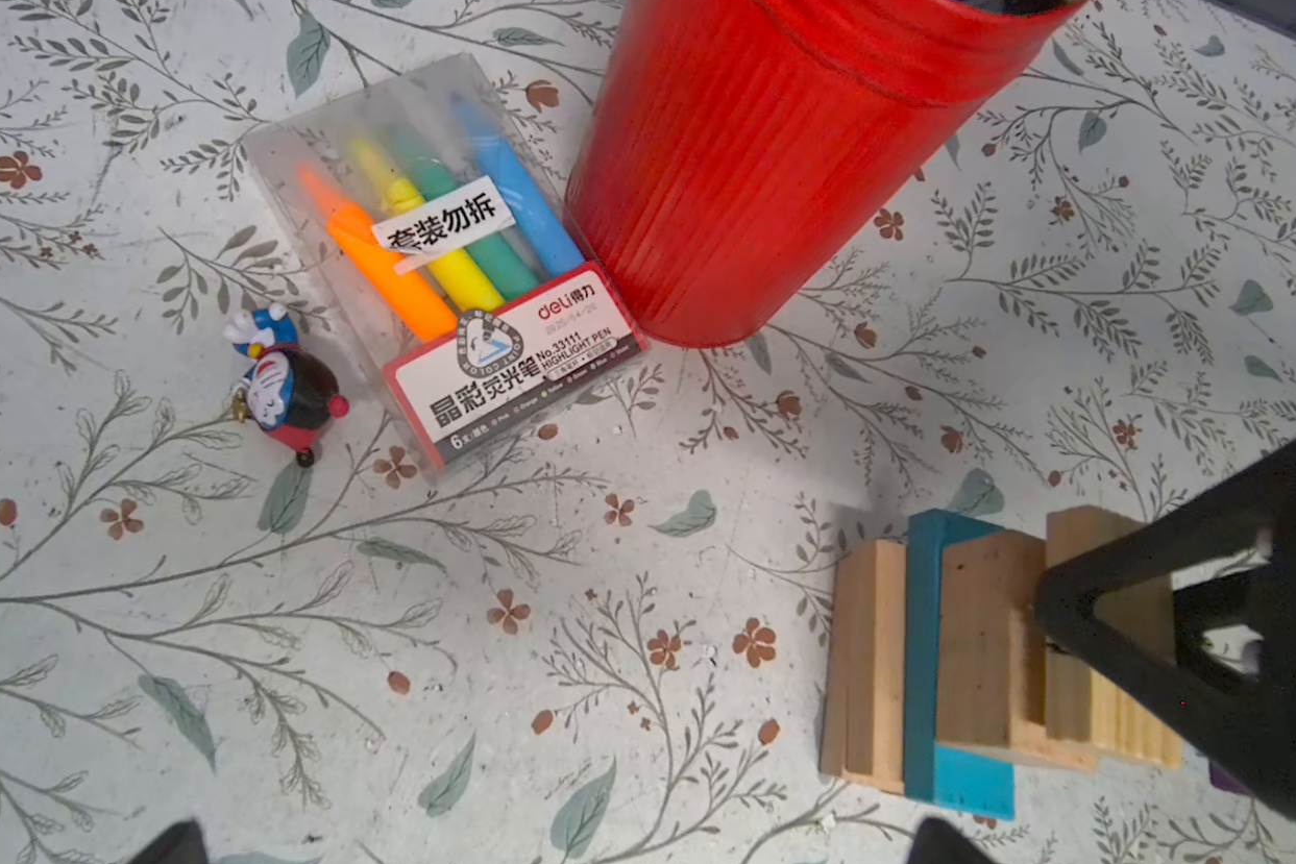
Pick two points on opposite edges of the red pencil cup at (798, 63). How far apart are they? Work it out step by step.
Physical size ≈ 9.7 cm
Opposite edges: (627, 10), (967, 116)
Size in pixels = √((967 − 627)² + (116 − 10)²) = 356 px
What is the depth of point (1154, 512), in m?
0.32
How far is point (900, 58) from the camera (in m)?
0.16
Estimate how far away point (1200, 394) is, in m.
0.35
